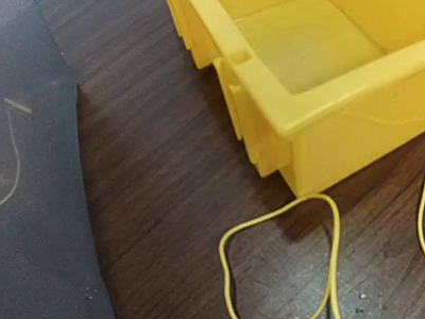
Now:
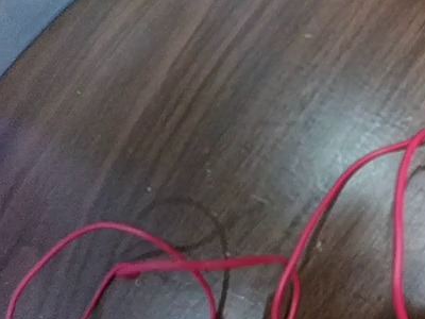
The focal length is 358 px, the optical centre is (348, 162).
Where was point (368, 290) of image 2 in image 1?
out of view
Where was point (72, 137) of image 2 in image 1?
out of view
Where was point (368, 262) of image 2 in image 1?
out of view
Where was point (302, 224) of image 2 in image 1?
out of view
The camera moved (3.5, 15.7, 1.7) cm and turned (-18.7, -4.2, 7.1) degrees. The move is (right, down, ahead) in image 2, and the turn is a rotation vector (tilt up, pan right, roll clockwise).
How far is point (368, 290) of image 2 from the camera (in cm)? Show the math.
Match in image 1: out of view, so can't triangulate
Estimated depth ≈ 10.7 cm
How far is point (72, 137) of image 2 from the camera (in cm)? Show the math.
Match in image 1: out of view, so can't triangulate
Estimated depth ≈ 12.2 cm
